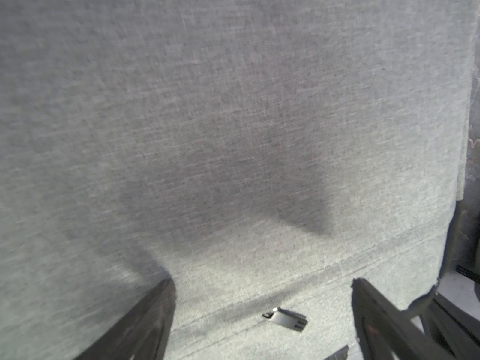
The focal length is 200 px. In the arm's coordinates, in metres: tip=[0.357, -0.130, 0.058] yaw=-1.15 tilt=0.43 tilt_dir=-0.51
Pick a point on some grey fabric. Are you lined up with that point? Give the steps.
Grey fabric: at (226, 145)
Where the gripper would land: (250, 274)
Gap right in the picture ≈ -0.012 m
Gap up in the picture ≈ 0.063 m
Picture right, in the arm's axes = (cos(yaw), sin(yaw)) = (cos(-1.15), sin(-1.15)) = (0.408, -0.913)
Picture up, in the arm's axes = (-sin(yaw), cos(yaw)) = (0.913, 0.408)
Move = gap right × picture right + gap up × picture up = -0.012 × (0.408, -0.913) + 0.063 × (0.913, 0.408) = (0.053, 0.037) m
New position = tip + move = (0.357, -0.130) + (0.053, 0.037) = (0.410, -0.093) m
Distance to move = √(0.053² + 0.037²) = 0.065 m
Lined up (within 0.02 m)? 0.065 ≥ 0.02, so no
